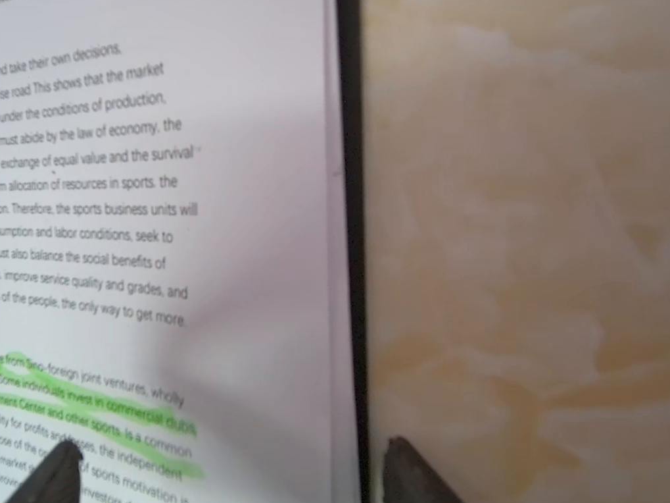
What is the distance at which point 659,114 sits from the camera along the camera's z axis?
88 mm

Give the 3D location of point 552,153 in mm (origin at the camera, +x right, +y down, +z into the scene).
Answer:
(38, -17, 91)

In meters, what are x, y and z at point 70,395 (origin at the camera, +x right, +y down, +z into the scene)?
(-0.077, 0.040, 0.118)

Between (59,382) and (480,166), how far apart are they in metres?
0.122

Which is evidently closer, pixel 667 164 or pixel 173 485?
pixel 667 164

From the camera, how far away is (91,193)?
0.105 metres

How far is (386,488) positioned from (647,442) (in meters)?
0.046

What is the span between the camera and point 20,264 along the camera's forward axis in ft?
0.375

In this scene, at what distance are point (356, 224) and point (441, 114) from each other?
0.026 m

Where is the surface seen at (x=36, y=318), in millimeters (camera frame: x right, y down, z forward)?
(-88, 19, 116)

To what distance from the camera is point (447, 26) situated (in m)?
0.090

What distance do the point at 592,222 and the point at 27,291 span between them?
0.138m

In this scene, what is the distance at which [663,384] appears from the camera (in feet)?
0.311

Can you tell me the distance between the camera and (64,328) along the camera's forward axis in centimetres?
11.5

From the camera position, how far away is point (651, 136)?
8.9 centimetres

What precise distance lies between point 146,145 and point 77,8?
39mm

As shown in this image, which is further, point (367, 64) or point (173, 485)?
point (173, 485)

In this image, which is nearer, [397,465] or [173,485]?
[397,465]

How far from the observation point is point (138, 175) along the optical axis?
10.2cm

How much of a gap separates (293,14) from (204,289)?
0.201 feet

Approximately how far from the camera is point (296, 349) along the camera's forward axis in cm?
10.2
